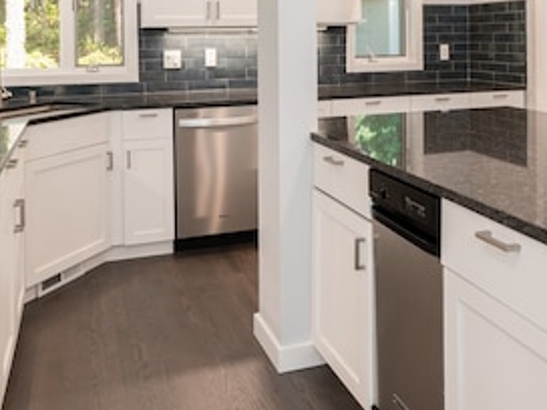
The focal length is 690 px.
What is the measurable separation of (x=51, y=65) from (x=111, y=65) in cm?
36

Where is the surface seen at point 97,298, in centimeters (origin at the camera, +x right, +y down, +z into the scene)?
(-86, 45, 341)

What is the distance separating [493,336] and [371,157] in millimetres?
679

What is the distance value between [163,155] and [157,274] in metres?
0.70

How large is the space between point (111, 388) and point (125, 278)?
124cm

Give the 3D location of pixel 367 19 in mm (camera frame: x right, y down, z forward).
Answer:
(685, -1371, 5026)

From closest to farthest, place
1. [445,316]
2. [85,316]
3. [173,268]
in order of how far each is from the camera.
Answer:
[445,316] < [85,316] < [173,268]

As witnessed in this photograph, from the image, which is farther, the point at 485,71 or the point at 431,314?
the point at 485,71

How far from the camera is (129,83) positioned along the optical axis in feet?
14.1

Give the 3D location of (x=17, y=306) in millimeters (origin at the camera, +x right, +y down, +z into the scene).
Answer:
(-1012, 395, 2748)

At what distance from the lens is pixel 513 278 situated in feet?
4.62

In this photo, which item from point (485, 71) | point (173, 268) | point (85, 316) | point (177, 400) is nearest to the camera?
point (177, 400)

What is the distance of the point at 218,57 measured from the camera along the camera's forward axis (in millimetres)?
4497

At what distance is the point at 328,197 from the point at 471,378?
961mm

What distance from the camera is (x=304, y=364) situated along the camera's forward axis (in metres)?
2.70

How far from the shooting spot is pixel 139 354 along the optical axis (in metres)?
2.79

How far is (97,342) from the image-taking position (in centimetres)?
289

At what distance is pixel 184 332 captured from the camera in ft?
9.82

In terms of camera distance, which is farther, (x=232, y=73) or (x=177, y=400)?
(x=232, y=73)

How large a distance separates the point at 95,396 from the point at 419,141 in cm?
141

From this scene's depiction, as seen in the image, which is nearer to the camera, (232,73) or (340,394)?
(340,394)

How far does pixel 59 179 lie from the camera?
3.41 meters

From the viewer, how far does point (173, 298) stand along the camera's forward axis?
11.1 feet
